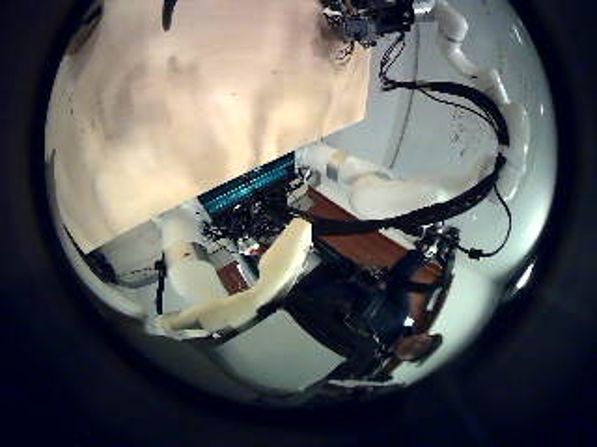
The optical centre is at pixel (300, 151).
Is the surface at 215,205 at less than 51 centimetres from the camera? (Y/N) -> Y
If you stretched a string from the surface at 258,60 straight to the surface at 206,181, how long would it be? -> 270 millimetres
